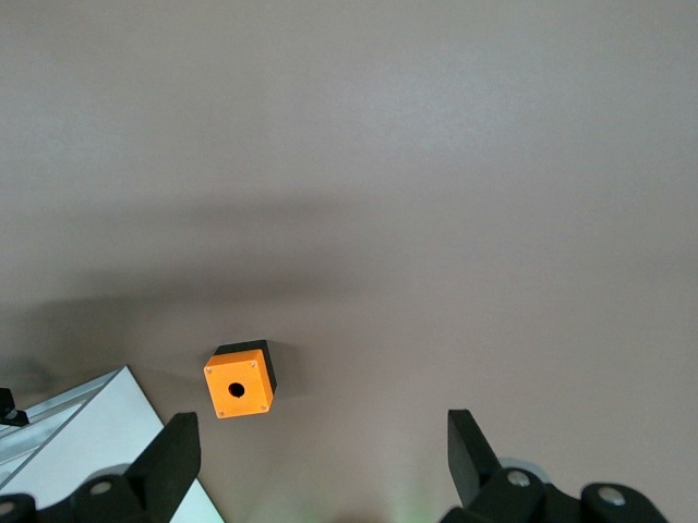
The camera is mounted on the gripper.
The z-distance from the camera to point column 418, row 491 is 669 mm.
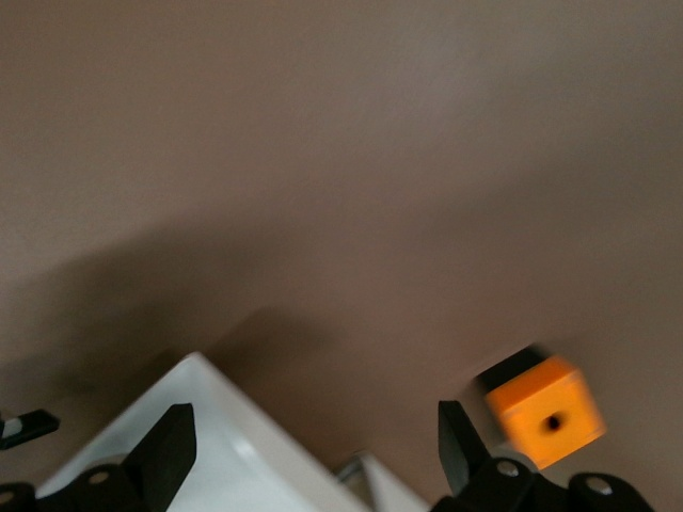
The z-distance from the camera to point column 91, row 111 is 327 mm.
